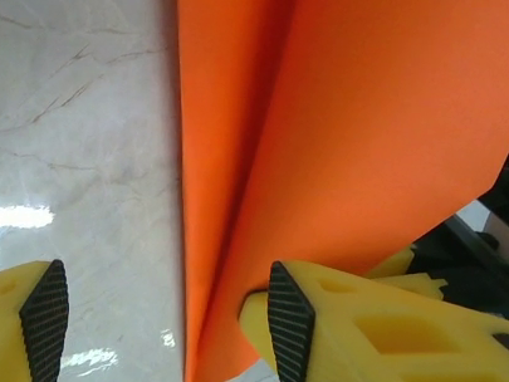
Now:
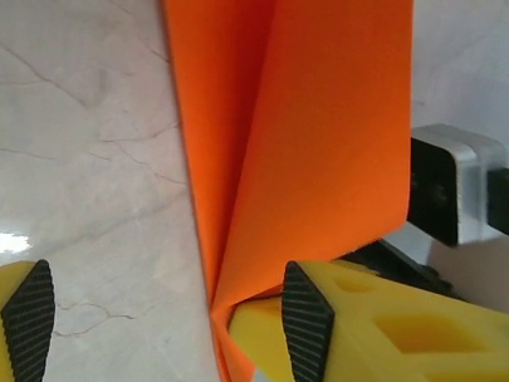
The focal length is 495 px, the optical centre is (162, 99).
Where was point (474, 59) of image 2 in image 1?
out of view
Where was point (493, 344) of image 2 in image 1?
on the gripper
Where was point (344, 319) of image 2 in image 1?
on the gripper
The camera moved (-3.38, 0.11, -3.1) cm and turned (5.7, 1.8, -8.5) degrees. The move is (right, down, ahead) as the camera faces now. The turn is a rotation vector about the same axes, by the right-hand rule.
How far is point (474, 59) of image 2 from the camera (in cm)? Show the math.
Match in image 1: out of view, so can't triangulate
Depth by eye ≈ 29.6 cm
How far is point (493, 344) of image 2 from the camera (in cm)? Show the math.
Match in image 1: it moves with the camera, so can't triangulate
Depth by eye ≈ 6.1 cm
